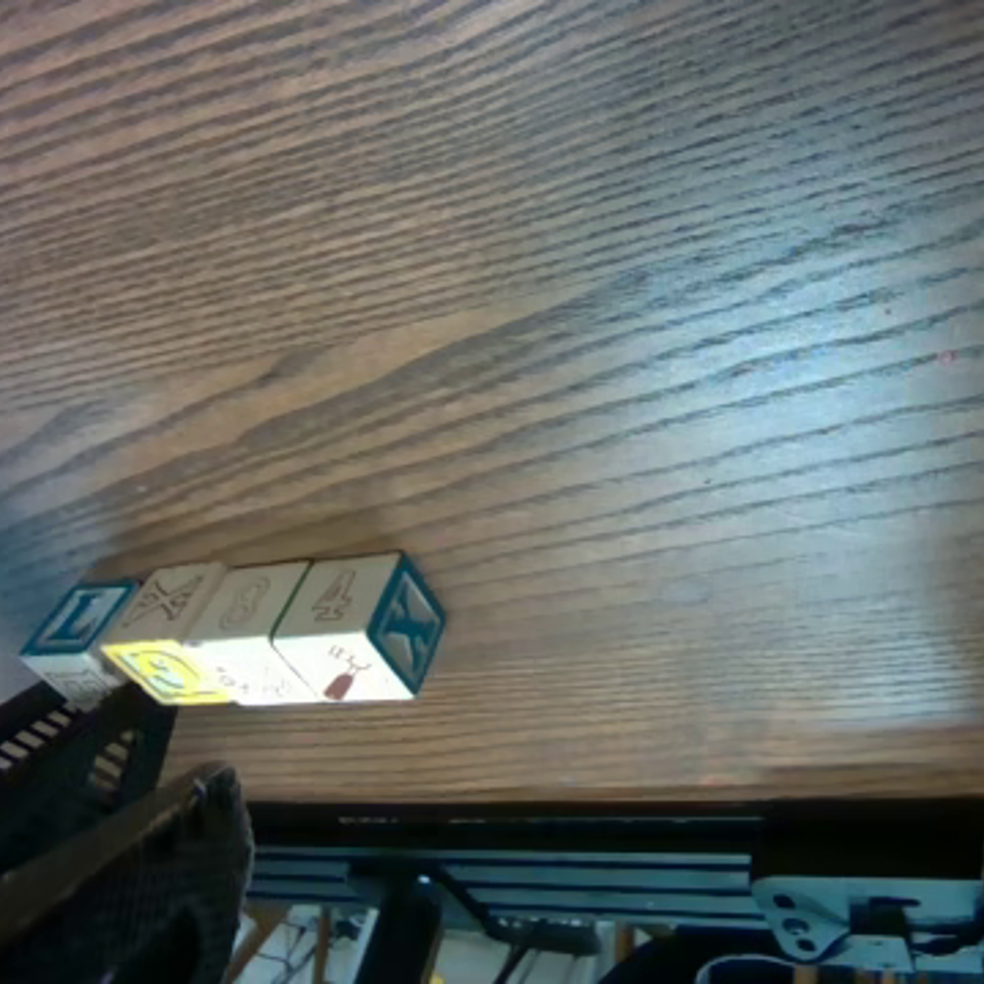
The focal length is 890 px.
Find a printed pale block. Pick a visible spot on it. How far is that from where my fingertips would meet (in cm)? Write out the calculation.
Where the fingertips would meet: pixel (610, 814), depth: about 9.5 cm
Printed pale block: pixel (143, 646), depth: about 25.2 cm
Ahead = object depth - fingertip depth = 25.2 - 9.5 = 15.7 cm
Right of the fingertips: about -13.4 cm
Down from the fingertips: about 1.0 cm
Distance = sqrt(ahead^2 + right^2 + down^2) = sqrt(15.7^2 + (-13.4)^2 + 1.0^2) = 20.7 cm
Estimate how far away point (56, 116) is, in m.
0.174
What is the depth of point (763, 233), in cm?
16.4
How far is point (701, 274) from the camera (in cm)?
17.2
